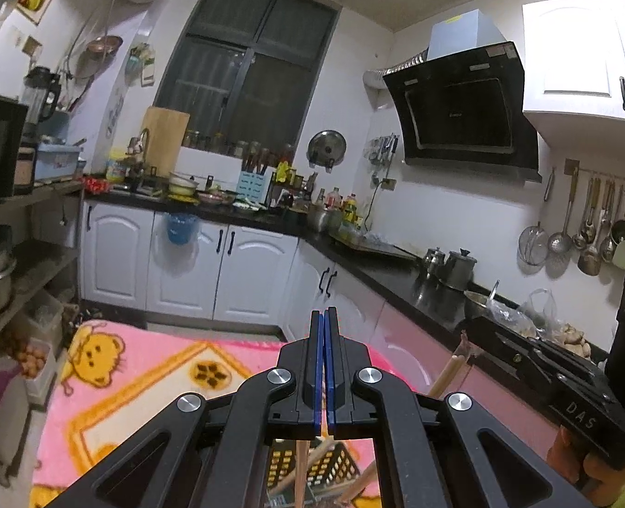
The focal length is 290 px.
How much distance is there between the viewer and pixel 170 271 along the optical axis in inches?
56.02

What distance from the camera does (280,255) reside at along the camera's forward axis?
64.17 inches

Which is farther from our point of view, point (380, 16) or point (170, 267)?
point (380, 16)

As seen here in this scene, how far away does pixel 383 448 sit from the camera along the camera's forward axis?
6.0 cm

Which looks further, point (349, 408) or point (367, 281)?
point (367, 281)

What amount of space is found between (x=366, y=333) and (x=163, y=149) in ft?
5.547

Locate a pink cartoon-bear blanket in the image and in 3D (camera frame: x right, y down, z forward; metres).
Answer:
(143, 374), at (-0.333, 0.236, 0.453)

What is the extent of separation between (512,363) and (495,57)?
3.912 ft

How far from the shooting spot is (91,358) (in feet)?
1.367

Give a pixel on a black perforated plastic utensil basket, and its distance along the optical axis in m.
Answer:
[341,465], 0.286 m

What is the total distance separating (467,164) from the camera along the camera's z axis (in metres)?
1.199

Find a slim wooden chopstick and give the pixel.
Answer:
(300, 481)

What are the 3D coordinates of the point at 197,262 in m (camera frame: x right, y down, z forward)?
(-0.626, 0.046, 1.464)

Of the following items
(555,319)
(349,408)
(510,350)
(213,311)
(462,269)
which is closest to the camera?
(349,408)

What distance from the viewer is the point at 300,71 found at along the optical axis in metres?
1.946

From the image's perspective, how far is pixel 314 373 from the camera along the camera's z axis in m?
0.081

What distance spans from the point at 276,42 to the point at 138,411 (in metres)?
2.439

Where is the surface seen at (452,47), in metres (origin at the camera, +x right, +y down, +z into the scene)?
(0.660, -0.984, 0.972)

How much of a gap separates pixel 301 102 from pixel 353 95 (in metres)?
0.433

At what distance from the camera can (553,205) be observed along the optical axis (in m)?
0.835
